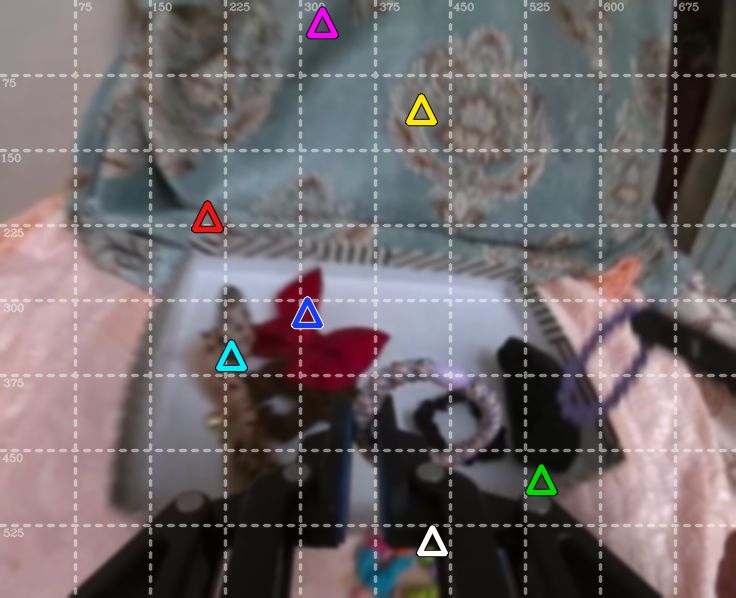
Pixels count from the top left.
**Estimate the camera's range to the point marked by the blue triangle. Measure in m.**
0.235

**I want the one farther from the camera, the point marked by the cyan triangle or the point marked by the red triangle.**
point marked by the red triangle

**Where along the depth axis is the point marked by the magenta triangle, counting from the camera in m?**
0.266

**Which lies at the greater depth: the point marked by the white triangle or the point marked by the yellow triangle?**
point marked by the yellow triangle

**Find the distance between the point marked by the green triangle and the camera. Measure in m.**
0.199

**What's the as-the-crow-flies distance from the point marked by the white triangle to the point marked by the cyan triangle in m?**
0.168

